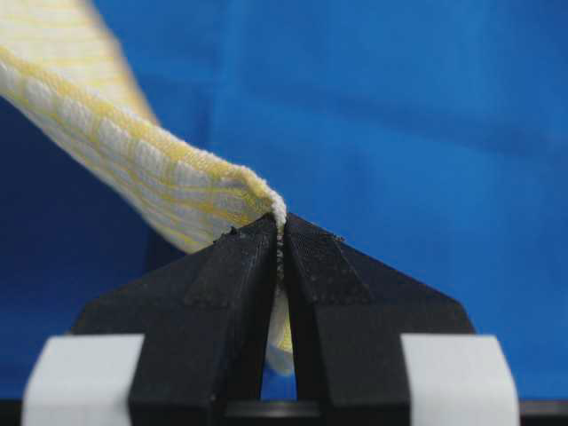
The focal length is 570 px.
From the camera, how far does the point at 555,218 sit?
34.6 cm

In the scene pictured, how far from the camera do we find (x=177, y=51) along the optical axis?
0.309m

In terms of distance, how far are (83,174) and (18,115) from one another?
1.70 inches

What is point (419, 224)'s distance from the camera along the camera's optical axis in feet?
1.040

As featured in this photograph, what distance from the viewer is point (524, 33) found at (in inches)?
15.46

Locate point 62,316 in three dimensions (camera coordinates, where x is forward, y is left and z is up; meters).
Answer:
(0.248, 0.093, -0.047)

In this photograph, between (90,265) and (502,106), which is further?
(502,106)

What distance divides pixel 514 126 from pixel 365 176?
0.117m

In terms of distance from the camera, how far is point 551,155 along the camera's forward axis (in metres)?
0.362

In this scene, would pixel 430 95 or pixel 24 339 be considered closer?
pixel 24 339

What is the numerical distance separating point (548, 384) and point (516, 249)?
0.250ft

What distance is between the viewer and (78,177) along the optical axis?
0.271 meters

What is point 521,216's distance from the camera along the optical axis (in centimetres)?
33.9

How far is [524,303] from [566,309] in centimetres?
2.9

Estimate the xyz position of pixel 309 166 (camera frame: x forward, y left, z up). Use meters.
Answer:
(0.308, -0.019, 0.024)

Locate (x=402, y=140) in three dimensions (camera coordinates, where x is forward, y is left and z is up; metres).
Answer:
(0.334, -0.076, 0.041)

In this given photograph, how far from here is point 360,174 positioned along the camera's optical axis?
317 mm

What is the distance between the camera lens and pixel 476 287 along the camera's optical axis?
31.4cm

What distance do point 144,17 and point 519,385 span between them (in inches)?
11.20

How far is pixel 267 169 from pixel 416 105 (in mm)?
110

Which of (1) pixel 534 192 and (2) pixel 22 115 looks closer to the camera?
(2) pixel 22 115
